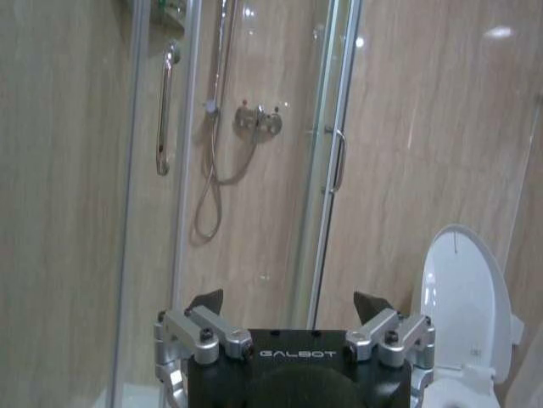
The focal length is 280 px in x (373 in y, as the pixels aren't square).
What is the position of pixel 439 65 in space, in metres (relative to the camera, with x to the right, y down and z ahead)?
(0.789, -0.515, 1.348)

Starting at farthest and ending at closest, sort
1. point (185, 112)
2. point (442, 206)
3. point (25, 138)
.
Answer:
point (442, 206) → point (25, 138) → point (185, 112)

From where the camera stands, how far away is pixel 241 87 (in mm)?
1260

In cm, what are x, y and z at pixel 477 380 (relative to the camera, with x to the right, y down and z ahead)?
(81.6, 53.5, 113.2)

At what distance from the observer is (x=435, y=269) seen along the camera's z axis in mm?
1154

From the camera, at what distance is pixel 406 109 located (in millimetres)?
1355

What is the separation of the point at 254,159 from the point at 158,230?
1.657 ft

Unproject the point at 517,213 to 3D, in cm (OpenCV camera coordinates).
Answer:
(126.1, 3.0, 146.1)

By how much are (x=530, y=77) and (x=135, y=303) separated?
210.8 cm

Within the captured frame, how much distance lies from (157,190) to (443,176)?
54.91 inches

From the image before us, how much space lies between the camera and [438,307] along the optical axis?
1.142 meters

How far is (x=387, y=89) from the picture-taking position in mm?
1337

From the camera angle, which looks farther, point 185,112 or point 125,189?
point 125,189

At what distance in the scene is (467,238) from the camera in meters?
1.191

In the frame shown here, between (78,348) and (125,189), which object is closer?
(78,348)

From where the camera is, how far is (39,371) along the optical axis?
84.6 centimetres

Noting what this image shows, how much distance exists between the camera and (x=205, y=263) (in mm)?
1302

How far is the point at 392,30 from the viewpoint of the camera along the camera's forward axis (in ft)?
4.300

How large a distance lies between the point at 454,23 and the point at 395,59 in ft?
1.015

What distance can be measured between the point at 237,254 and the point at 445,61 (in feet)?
4.022

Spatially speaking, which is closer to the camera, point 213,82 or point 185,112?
point 185,112

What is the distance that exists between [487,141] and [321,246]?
3.586 feet

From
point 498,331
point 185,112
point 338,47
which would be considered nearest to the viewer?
point 185,112
